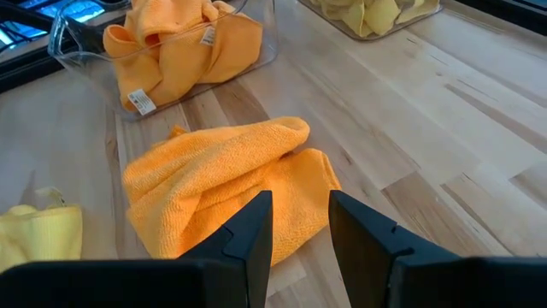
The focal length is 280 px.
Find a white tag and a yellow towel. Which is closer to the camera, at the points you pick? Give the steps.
White tag: pixel (138, 97), depth ≈ 33.9 cm
Yellow towel: pixel (40, 233), depth ≈ 22.6 cm
Comparison: 22.6 < 33.9
Answer: yellow towel
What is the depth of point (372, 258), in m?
0.07
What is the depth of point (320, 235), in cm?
22.6
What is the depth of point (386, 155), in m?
0.26
